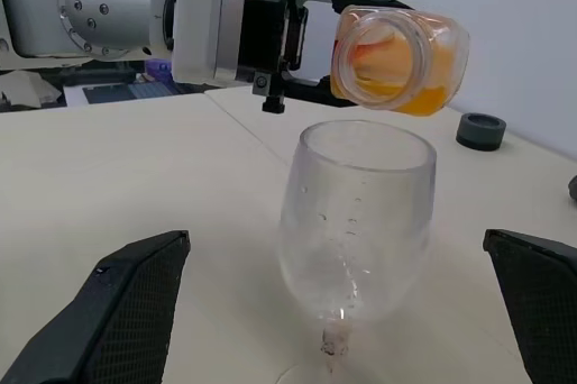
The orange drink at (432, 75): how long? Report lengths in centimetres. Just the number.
6.5
